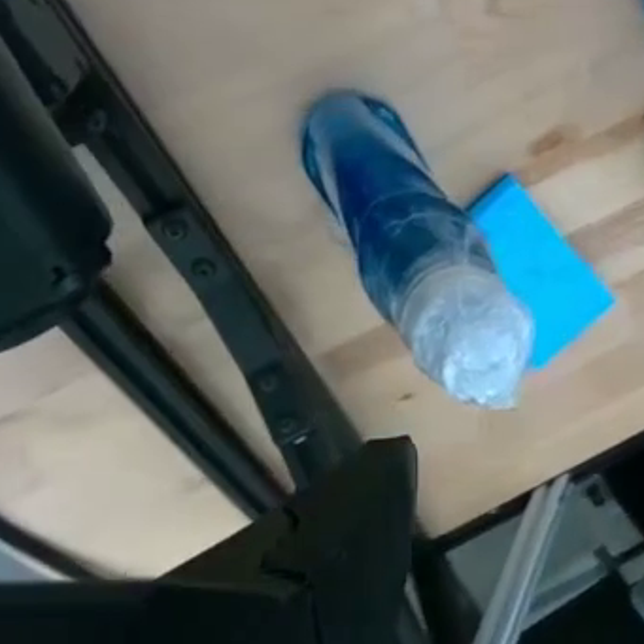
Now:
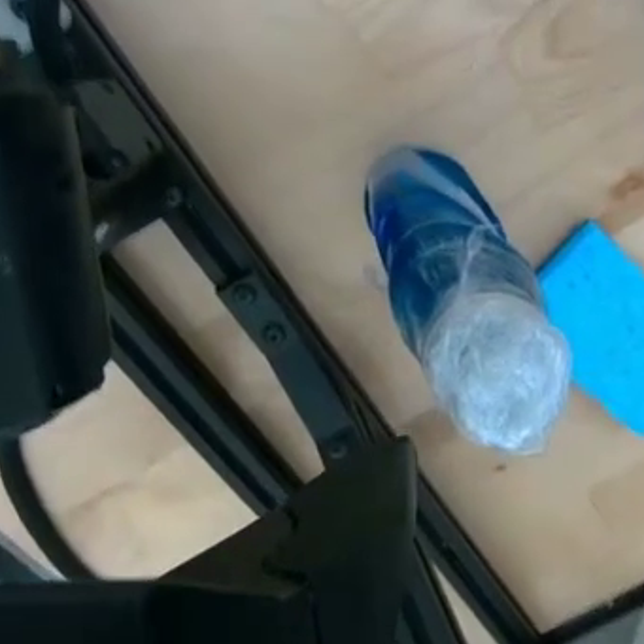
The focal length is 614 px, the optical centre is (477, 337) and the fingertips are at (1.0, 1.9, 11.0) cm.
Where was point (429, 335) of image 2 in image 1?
[408, 301]
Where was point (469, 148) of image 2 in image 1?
[404, 94]
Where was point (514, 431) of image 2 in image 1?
[489, 392]
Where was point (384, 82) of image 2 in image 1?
[327, 20]
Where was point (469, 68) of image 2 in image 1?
[410, 14]
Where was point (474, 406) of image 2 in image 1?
[455, 370]
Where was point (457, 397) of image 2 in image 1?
[441, 362]
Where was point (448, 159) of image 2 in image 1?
[387, 107]
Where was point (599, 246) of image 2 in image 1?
[517, 198]
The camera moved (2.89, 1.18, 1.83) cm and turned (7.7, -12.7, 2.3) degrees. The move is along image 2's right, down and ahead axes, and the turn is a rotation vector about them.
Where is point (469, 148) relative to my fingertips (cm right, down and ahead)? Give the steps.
Same point in image 1: (404, 94)
Lens distortion: small
Without the rotation = (404, 94) rotated by (-7.7, 12.7, -2.3) degrees = (533, 186)
Parallax in x = 533 - 469 = 64 px
Pixels from centre = 533 - 477 = 56 px
Depth = (focal length * move right - pixels from centre * move ahead) / parallax = (614 * 2.89 - 56 * 1.83) / 64 = (1774.46 - 102.48) / 64 = 1671.98 / 64 = 26.1 cm
Right of the camera = (x - centre x) * depth / focal length = (469 - 477) * 26.1 / 614 = -0.3 cm
Down from the camera = (y - centre y) * depth / focal length = (148 - 337) * 26.1 / 614 = -8.0 cm
Offset = (right, down, depth) - fingertips = (-0.3, -8.0, 26.1) - (1.0, 1.9, 11.0) = (-1.3, -9.9, 15.1) cm
Is that point where the fingertips would close? no
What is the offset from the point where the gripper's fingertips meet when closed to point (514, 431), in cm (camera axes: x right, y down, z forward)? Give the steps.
Same point in image 1: (489, 392)
Lens distortion: small
Without the rotation = (489, 392) rotated by (-7.7, 12.7, -2.3) degrees = (634, 477)
Parallax in x = 634 - 514 = 120 px
Pixels from centre = 634 - 477 = 157 px
Depth = (focal length * move right - pixels from centre * move ahead) / parallax = (614 * 2.89 - 157 * 1.83) / 120 = (1774.46 - 287.31) / 120 = 1487.15 / 120 = 12.4 cm
Right of the camera = (x - centre x) * depth / focal length = (514 - 477) * 12.4 / 614 = 0.7 cm
Down from the camera = (y - centre y) * depth / focal length = (431 - 337) * 12.4 / 614 = 1.9 cm
Offset = (right, down, depth) - fingertips = (0.7, 1.9, 12.4) - (1.0, 1.9, 11.0) = (-0.3, 0.0, 1.4) cm
Is that point where the fingertips would close? maybe
